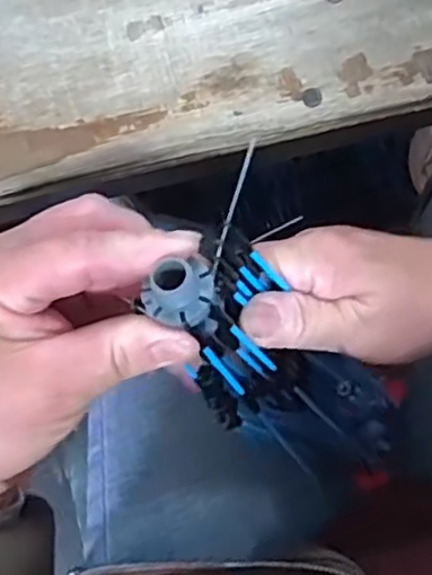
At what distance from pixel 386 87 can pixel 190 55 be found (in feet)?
0.282

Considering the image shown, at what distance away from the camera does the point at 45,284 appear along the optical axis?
23.2 cm

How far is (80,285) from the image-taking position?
235mm

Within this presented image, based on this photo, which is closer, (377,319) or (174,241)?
(174,241)

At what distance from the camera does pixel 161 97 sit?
29.7 centimetres

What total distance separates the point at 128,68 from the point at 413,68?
0.404 ft

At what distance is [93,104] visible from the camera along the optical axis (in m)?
0.300

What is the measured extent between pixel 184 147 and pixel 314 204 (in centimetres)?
71.0

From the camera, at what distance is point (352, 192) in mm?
961

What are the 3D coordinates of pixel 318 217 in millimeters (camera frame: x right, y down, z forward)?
(146, -101, 989)

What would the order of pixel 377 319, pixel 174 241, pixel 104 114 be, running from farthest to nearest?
pixel 104 114, pixel 377 319, pixel 174 241

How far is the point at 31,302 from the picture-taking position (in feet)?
0.776

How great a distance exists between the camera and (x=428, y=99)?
0.944ft

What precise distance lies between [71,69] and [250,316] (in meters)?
0.135

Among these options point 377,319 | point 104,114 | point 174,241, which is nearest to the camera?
point 174,241

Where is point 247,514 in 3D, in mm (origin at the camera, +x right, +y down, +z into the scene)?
(19, 122, 402)

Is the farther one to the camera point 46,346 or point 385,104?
point 385,104

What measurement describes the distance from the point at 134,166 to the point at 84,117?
0.030m

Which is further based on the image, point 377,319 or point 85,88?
point 85,88

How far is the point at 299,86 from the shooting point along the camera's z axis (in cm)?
29.1

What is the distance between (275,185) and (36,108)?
2.346ft

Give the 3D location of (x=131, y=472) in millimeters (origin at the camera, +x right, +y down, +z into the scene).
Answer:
(-47, 104, 426)

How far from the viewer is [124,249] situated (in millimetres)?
232
